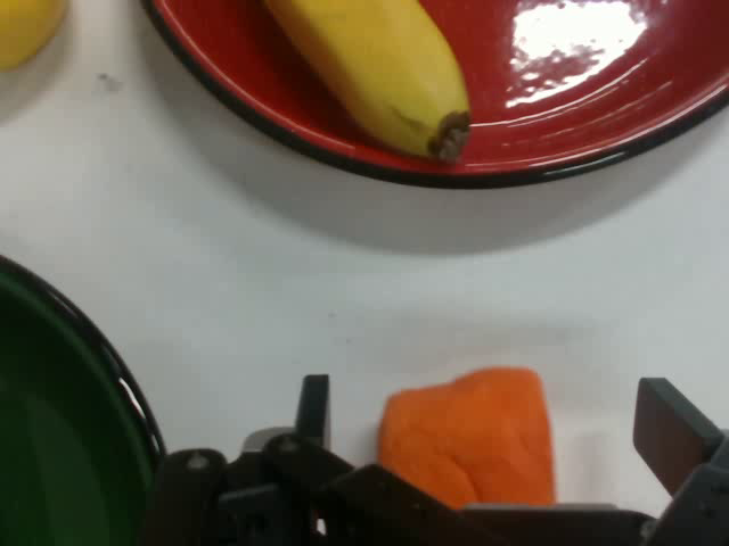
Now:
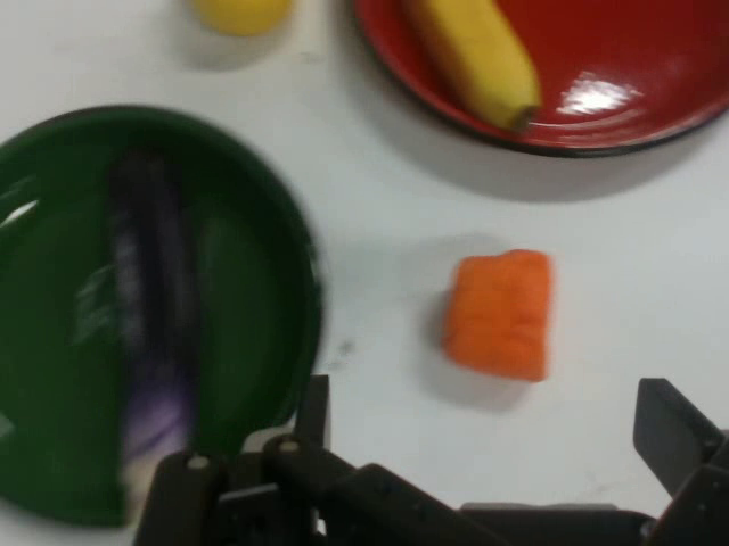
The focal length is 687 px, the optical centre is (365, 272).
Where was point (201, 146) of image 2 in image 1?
out of view
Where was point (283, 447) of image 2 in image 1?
on the gripper
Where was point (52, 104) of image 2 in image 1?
out of view
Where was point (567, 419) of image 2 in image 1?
out of view
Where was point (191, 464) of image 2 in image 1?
on the gripper
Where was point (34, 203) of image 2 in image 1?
out of view
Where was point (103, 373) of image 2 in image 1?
out of view
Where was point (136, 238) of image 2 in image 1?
out of view
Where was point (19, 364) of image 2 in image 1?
out of view
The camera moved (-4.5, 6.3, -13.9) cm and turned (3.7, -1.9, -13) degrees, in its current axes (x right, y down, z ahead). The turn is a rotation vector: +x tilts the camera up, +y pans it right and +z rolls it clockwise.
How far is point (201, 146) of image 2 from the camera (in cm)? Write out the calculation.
Match in image 1: out of view, so can't triangulate
Estimated depth: about 37.0 cm
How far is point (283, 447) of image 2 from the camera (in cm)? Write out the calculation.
Match in image 1: it moves with the camera, so can't triangulate
Estimated depth: about 13.0 cm
